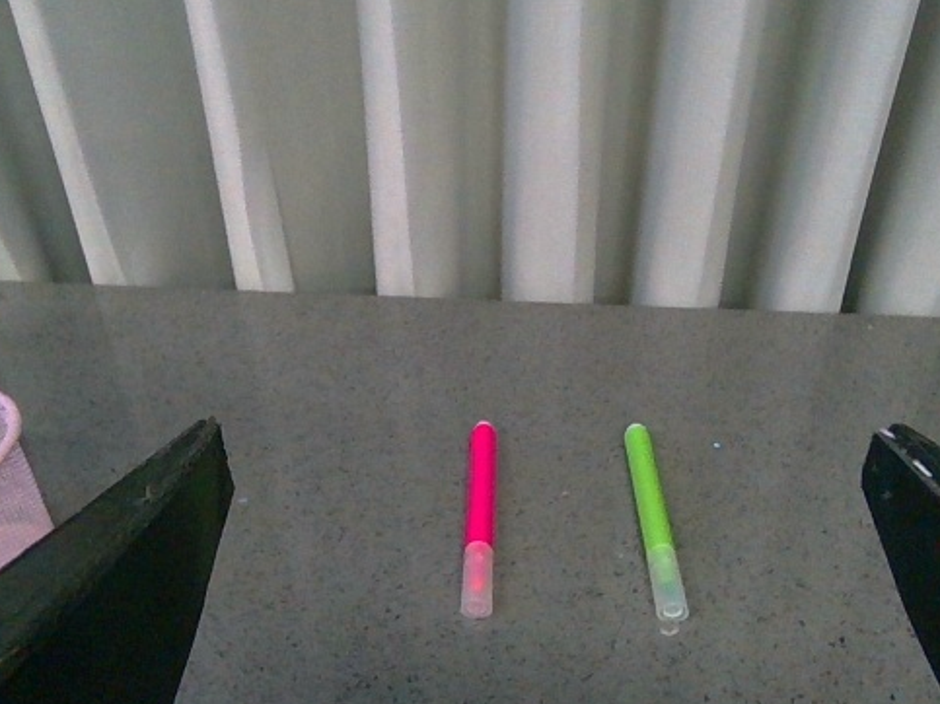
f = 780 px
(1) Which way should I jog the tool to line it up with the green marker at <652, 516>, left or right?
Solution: right
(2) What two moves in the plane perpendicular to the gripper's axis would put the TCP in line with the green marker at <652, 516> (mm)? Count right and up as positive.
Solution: 91, -258
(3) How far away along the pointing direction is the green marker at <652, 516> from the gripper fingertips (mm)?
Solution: 224
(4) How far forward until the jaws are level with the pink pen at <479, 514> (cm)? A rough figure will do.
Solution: 22
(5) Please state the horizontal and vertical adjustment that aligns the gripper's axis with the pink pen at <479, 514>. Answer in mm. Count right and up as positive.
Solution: -3, -257
